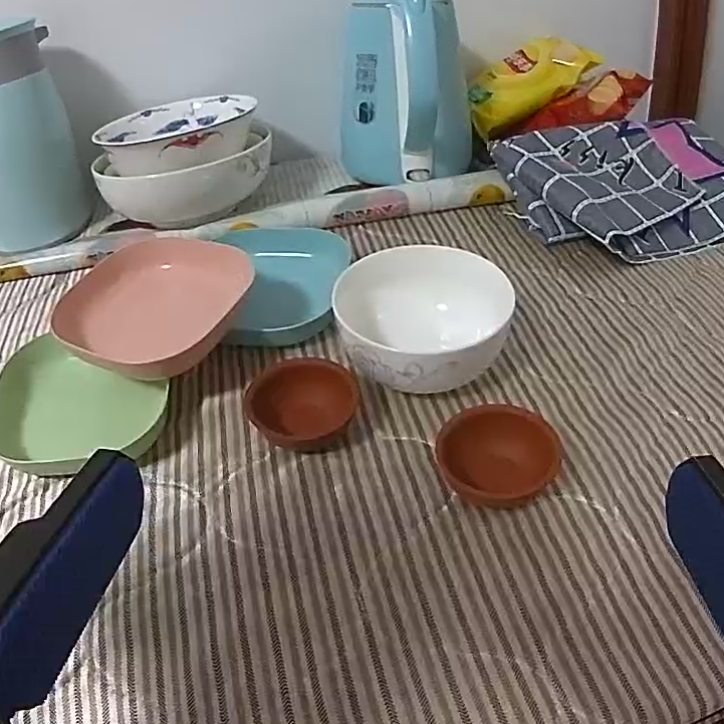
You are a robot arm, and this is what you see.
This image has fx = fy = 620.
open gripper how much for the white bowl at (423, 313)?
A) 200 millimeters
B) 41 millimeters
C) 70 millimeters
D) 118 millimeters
D
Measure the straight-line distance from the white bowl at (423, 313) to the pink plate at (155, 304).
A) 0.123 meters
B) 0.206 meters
B
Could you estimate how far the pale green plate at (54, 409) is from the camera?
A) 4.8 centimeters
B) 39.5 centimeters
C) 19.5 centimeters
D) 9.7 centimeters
B
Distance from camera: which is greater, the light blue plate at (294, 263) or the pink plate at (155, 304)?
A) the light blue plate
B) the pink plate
A
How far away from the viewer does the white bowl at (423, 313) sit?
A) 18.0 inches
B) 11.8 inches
A
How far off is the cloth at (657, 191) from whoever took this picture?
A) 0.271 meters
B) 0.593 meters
B
